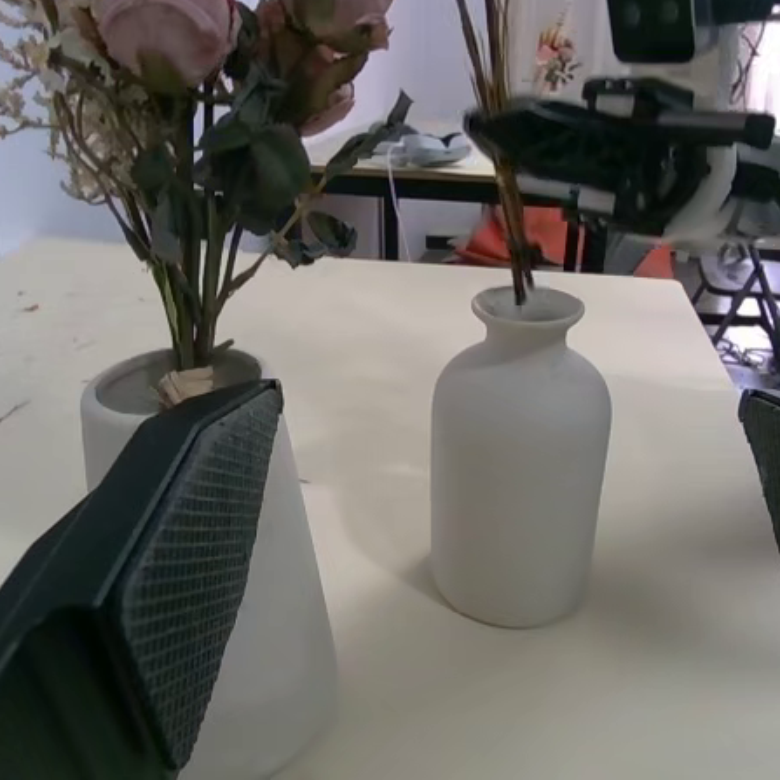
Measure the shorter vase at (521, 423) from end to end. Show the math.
Physical size ≈ 13.6 cm
Edge pixels: (513, 627), (527, 303)
Size in pixels = √((527 − 513)² + (627 − 303)²) = 324 px
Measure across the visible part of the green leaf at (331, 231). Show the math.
Physical size ≈ 1.6 cm
Edge pixels: (311, 211), (351, 251)
Size in pixels = √((351 − 311)² + (251 − 211)²) = 57 px
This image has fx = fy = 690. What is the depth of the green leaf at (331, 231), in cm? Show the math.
Depth = focal length × physical size ÷ size in pixels = 690 × 1.6 ÷ 57 = 19.4 cm
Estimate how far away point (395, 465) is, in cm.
39.9
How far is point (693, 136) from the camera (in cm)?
26.4
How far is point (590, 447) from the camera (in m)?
0.26
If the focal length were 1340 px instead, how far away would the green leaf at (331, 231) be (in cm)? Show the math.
Depth = focal length × physical size ÷ size in pixels = 1340 × 1.6 ÷ 57 = 37.6 cm
